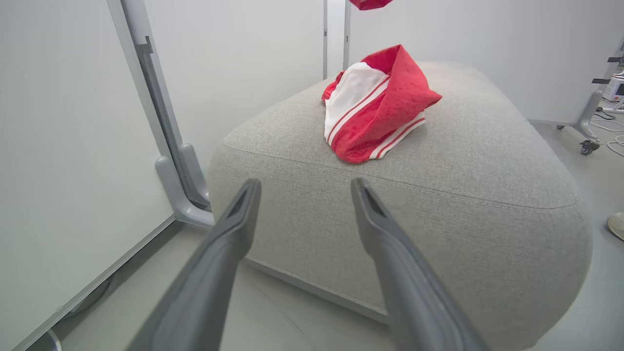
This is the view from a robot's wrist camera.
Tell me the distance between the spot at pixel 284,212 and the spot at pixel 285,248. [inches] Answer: 3 in
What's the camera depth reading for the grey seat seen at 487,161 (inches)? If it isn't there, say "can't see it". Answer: 11 in
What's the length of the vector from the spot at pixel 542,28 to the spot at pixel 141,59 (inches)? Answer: 57 in
